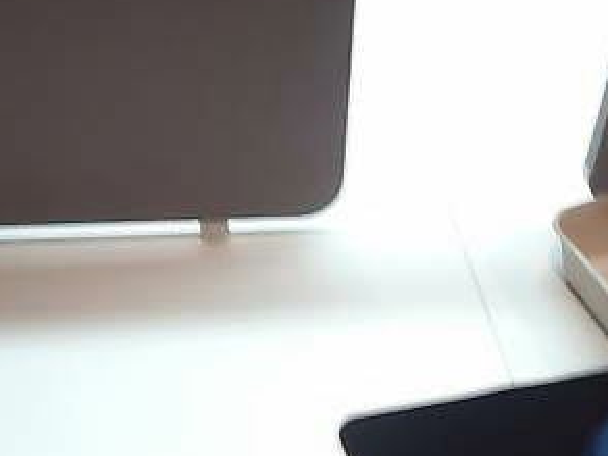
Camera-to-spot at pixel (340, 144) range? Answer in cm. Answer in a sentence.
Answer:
From the lens, the spot at pixel (340, 144) is about 71.8cm away.
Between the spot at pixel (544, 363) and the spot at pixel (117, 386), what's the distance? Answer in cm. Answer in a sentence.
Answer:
The spot at pixel (544, 363) and the spot at pixel (117, 386) are 29.8cm apart.
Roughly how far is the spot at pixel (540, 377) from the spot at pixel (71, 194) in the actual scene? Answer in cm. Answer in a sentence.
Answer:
The Euclidean distance from the spot at pixel (540, 377) to the spot at pixel (71, 194) measures 37.2cm.
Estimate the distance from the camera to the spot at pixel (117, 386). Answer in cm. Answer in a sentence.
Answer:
Judging by eye, the spot at pixel (117, 386) is 63.6cm from the camera.
